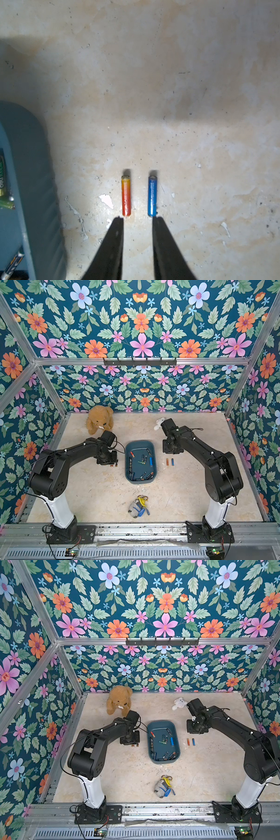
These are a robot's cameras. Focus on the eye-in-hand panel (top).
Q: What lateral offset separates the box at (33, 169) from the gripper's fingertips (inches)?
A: Estimate: 3.4 in to the left.
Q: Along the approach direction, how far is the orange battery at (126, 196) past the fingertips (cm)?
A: It's 6.6 cm.
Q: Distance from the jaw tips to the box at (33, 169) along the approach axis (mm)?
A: 50 mm ahead.
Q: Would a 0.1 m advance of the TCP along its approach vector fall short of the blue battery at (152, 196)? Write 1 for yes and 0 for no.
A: 0
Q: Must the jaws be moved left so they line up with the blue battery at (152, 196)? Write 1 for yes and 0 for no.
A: 0
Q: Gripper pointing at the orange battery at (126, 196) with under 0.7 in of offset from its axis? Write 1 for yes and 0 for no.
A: 0
